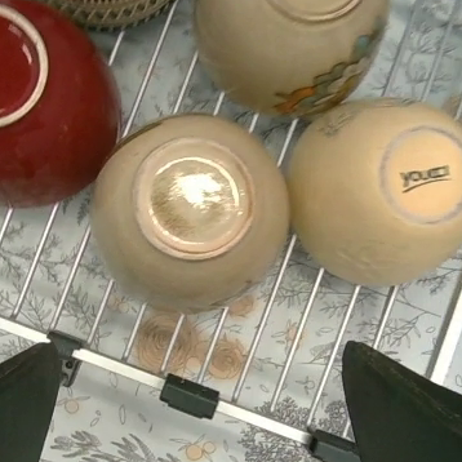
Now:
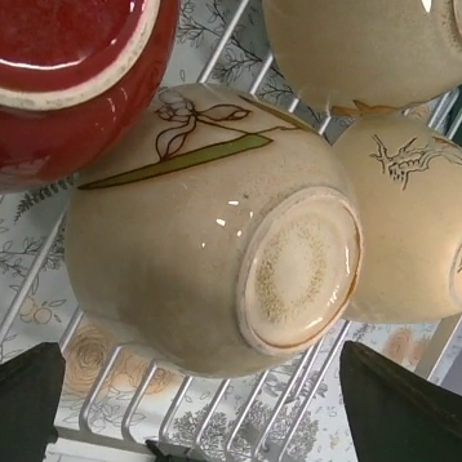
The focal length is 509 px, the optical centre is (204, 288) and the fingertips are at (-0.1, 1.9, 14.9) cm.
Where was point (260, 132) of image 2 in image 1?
[156, 121]
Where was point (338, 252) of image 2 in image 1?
[226, 181]
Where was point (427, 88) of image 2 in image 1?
[312, 61]
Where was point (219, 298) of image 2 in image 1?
[127, 218]
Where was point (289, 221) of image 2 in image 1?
[166, 162]
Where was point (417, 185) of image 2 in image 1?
[344, 133]
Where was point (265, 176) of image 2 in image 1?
[149, 140]
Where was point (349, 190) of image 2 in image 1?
[228, 139]
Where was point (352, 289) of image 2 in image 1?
[252, 208]
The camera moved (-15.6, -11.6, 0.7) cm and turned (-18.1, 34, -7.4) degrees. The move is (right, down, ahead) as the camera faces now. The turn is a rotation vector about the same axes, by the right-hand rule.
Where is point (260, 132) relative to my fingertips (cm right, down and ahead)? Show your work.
Same point in image 1: (156, 121)
Lens distortion: small
Corrected for the turn = (156, 121) rotated by (18.1, -34, 7.4) degrees = (-220, -218)
Parallax in x = -220 - 260 = -480 px
Pixels from centre = -220 - 204 = -424 px
Depth = (focal length * move right - pixels from centre * move ahead) / parallax = (509 * (-15.6) - (-424) * 0.7) / (-480) = (-7940.4 - (-296.8)) / (-480) = -7643.6 / (-480) = 15.9 cm
Right of the camera = (x - centre x) * depth / focal length = (260 - 204) * 15.9 / 509 = 1.7 cm
Down from the camera = (y - centre y) * depth / focal length = (132 - 288) * 15.9 / 509 = -4.9 cm
Offset = (right, down, depth) - fingertips = (1.7, -4.9, 15.9) - (-0.1, 1.9, 14.9) = (1.8, -6.8, 1.0) cm
Would the fingertips close on that exact spot? no
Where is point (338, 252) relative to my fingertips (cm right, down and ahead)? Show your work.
Same point in image 1: (226, 181)
Lens distortion: small
Corrected for the turn = (226, 181) rotated by (18.1, -34, 7.4) degrees = (-99, -67)
Parallax in x = -99 - 338 = -437 px
Pixels from centre = -99 - 204 = -303 px
Depth = (focal length * move right - pixels from centre * move ahead) / parallax = (509 * (-15.6) - (-303) * 0.7) / (-437) = (-7940.4 - (-212.1)) / (-437) = -7728.3 / (-437) = 17.7 cm
Right of the camera = (x - centre x) * depth / focal length = (338 - 204) * 17.7 / 509 = 4.7 cm
Down from the camera = (y - centre y) * depth / focal length = (252 - 288) * 17.7 / 509 = -1.3 cm
Offset = (right, down, depth) - fingertips = (4.7, -1.3, 17.7) - (-0.1, 1.9, 14.9) = (4.8, -3.2, 2.8) cm
Would the fingertips close on that exact spot? no
